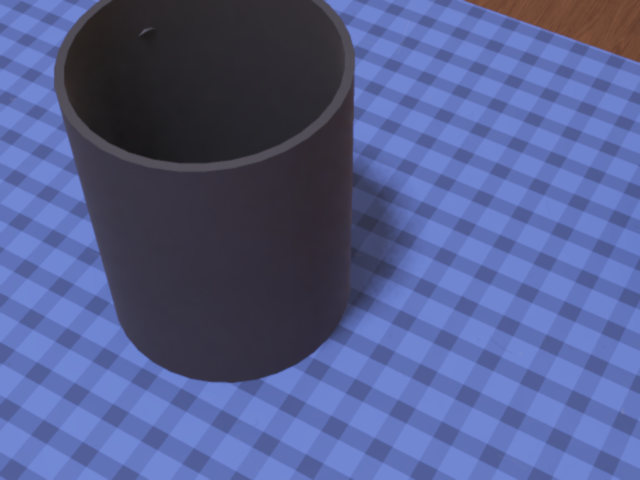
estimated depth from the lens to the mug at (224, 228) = 323 mm
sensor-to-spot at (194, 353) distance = 378 mm
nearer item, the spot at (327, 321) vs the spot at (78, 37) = The spot at (78, 37)
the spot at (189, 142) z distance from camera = 417 mm
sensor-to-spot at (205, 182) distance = 306 mm
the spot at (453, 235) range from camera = 432 mm
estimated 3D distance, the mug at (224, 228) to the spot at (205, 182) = 22 mm
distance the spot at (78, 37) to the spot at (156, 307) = 91 mm
